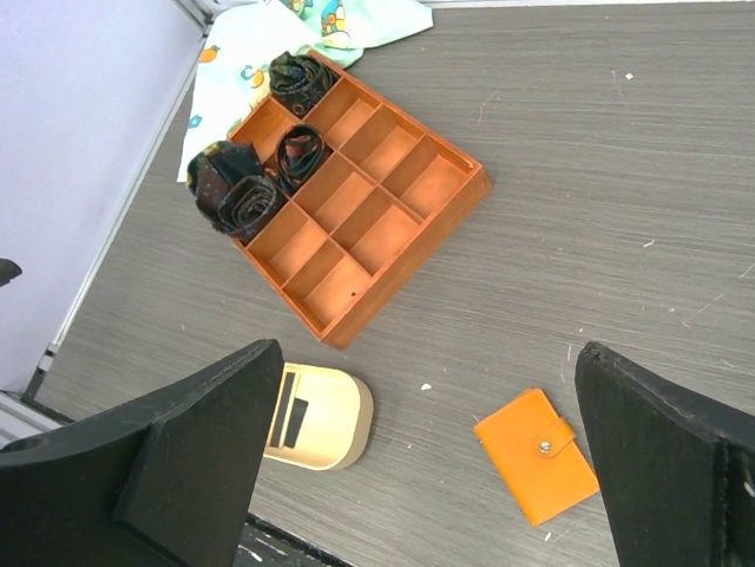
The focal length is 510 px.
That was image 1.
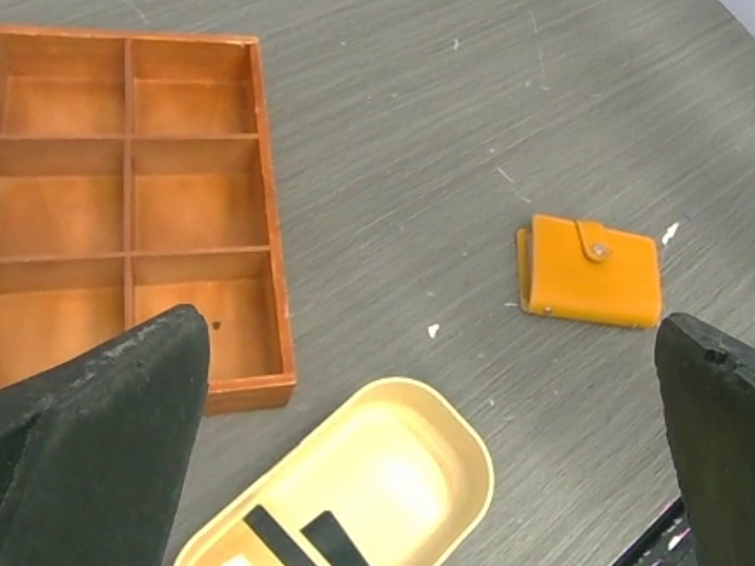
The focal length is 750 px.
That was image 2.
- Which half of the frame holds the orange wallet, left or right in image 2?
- right
